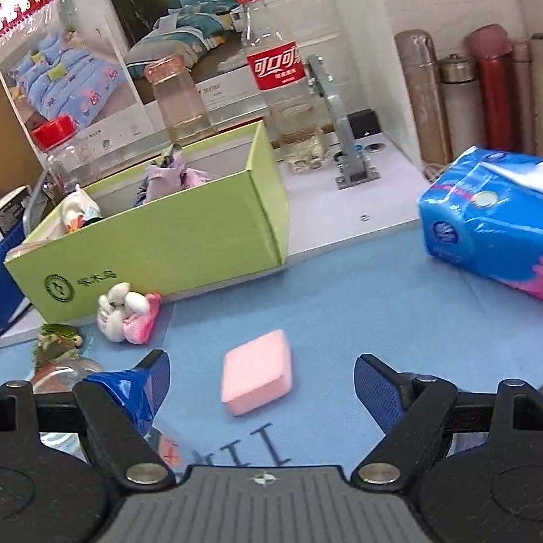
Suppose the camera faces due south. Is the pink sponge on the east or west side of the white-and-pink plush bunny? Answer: west
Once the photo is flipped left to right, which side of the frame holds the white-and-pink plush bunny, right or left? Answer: right
